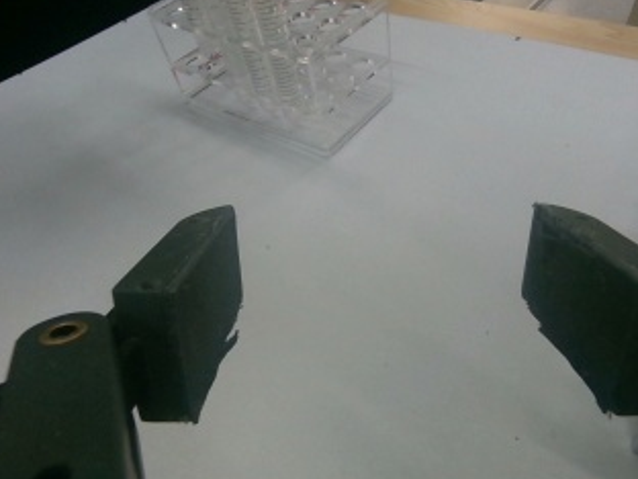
what is distance of the point at [203, 111] to the camera
(in inches)
Answer:
That's 14.3 inches.
Say the depth of the point at [309, 439]. (in inches)
Answer:
It's about 7.3 inches away.
Find the difference in distance from the camera, the point at [383, 70] versus the point at [428, 457]. (in inches)
Answer:
7.3 inches, approximately.
How far back from the lens is the point at [180, 162]? (in inches)
Answer:
About 12.7 inches from the camera.
How far is the point at [178, 33] to the point at [166, 181]? (in inches)
Answer:
Approximately 4.7 inches.
Tell me if the point at [178, 33] is nearer to the camera than 30 inches. True or false?
Answer:
true
